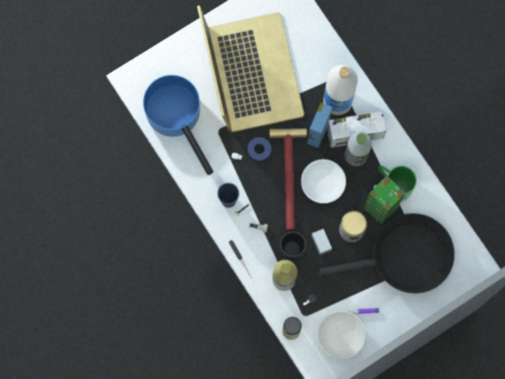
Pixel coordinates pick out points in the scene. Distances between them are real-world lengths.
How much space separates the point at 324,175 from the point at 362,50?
36.17 inches

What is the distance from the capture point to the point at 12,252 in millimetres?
5099

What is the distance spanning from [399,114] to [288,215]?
3.095 feet

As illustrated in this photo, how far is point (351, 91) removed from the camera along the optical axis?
4291 millimetres

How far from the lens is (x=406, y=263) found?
441.9 centimetres

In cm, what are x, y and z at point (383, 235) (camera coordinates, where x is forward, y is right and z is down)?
(441.6, 38.7, 13.7)

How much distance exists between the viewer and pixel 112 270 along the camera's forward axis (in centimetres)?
508.7

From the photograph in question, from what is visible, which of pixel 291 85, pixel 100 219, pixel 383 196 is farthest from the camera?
pixel 100 219

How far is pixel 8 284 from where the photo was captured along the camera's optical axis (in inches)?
199.81

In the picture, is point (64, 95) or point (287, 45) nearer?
point (287, 45)

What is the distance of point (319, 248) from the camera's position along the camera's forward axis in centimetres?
439.0

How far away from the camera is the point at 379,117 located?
441.9 cm

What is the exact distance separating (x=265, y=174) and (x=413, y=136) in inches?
35.17

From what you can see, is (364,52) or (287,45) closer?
(287,45)

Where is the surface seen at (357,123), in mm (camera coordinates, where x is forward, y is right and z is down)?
(4414, 312, -195)

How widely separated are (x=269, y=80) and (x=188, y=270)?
86.8cm

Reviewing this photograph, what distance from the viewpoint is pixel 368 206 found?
4395 mm
